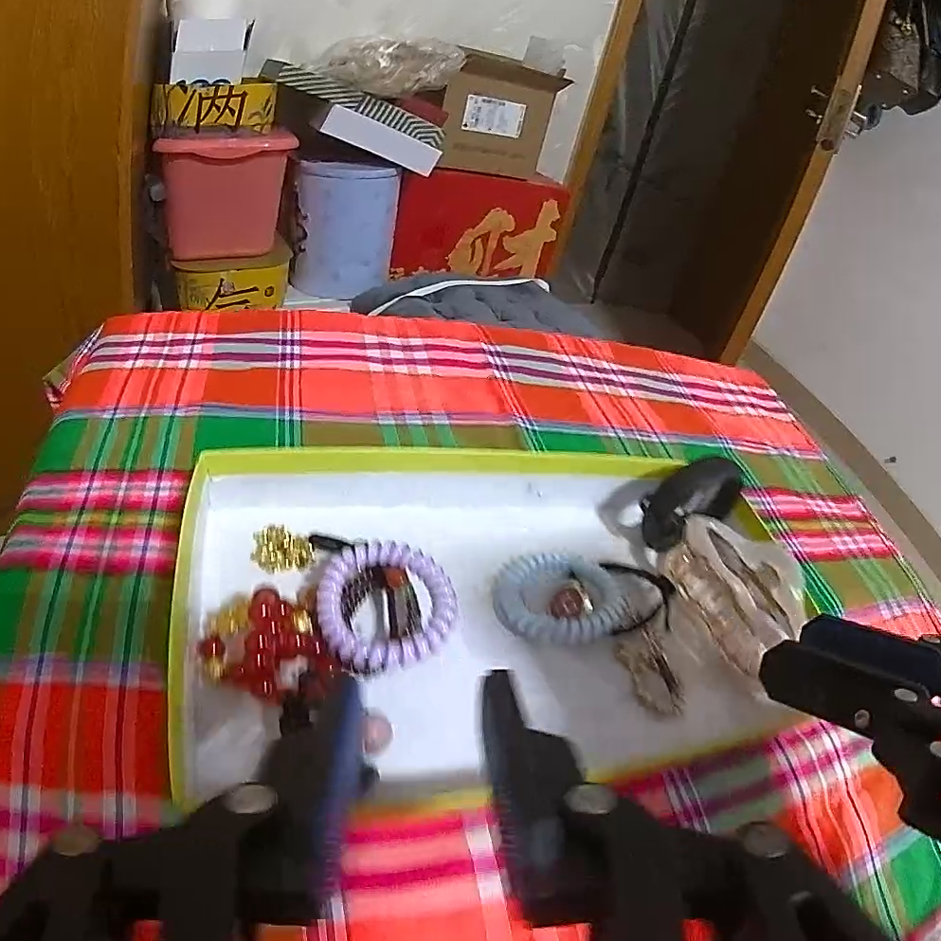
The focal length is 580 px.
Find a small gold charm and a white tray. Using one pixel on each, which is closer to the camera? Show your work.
Small gold charm: at (280, 546), depth ≈ 24.0 cm
White tray: at (422, 490), depth ≈ 27.2 cm
Comparison: 24.0 < 27.2
Answer: small gold charm
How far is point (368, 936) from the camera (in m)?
0.148
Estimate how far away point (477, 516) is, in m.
0.280
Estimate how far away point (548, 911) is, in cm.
6.6
